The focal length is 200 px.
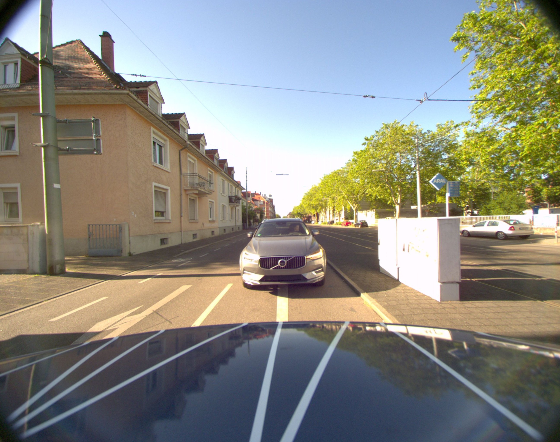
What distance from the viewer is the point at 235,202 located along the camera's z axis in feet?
88.6

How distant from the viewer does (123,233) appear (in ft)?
29.6

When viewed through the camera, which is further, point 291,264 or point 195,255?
point 195,255

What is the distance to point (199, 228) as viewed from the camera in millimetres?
16994

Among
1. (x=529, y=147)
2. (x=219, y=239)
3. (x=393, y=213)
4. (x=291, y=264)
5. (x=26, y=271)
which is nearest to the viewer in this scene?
(x=291, y=264)

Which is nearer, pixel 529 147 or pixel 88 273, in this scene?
pixel 88 273

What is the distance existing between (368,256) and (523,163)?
18.5 metres

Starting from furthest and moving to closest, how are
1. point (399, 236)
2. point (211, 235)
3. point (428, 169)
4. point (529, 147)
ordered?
point (428, 169), point (211, 235), point (529, 147), point (399, 236)

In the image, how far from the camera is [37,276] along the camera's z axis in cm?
582

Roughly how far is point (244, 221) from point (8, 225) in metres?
30.3

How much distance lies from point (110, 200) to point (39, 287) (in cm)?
505

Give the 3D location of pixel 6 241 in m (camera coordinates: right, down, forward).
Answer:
(-8.08, 0.54, 5.79)

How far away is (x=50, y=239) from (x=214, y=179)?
16.2m

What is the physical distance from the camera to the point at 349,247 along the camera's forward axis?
10.7 m

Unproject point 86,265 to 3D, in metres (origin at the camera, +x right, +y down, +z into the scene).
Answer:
(-7.60, 1.67, 7.67)

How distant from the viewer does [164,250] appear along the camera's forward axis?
11.8m

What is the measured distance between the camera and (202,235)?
17.6 metres

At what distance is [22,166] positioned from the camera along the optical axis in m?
9.20

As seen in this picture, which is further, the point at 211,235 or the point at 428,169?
the point at 428,169

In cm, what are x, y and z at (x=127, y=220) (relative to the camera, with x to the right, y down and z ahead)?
(-726, -14, 927)

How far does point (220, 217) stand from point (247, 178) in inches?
700

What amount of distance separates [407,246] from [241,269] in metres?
3.41

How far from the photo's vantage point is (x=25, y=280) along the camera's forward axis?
570 centimetres
